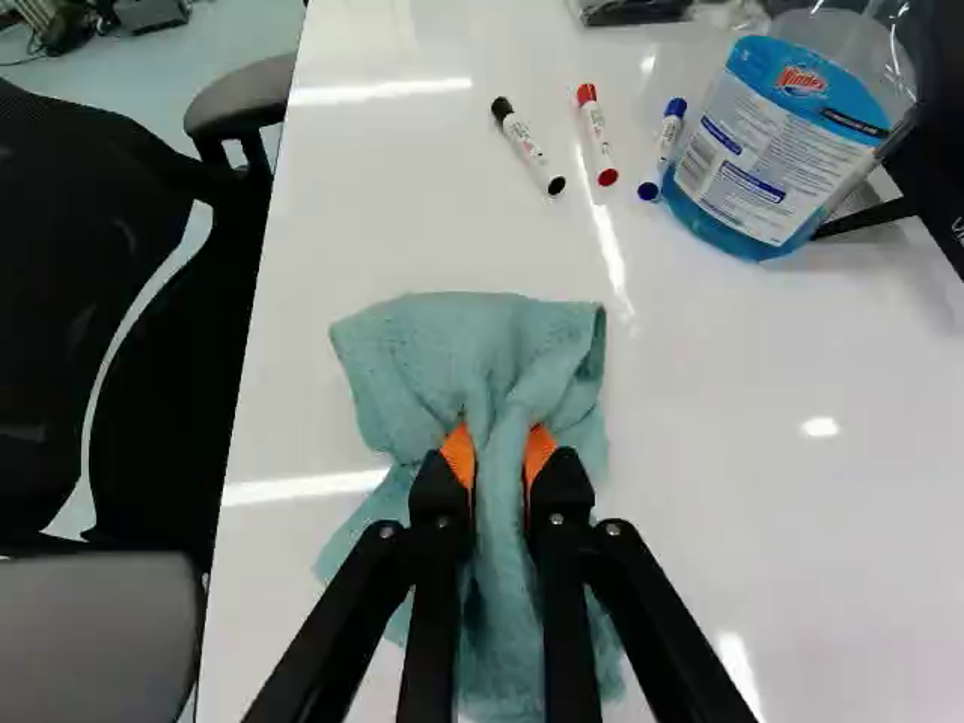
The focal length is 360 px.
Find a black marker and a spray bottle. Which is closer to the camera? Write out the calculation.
Black marker: at (529, 146), depth ≈ 30.2 cm
Spray bottle: at (776, 143), depth ≈ 20.1 cm
Compare the depths: 20.1 < 30.2
Closer to the camera: spray bottle
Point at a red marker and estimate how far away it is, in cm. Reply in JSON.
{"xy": [598, 136], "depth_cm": 30.5}
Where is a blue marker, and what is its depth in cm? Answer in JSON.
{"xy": [663, 146], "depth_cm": 29.7}
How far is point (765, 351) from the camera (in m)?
0.24
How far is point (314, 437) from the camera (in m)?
0.22
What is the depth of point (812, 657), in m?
0.17
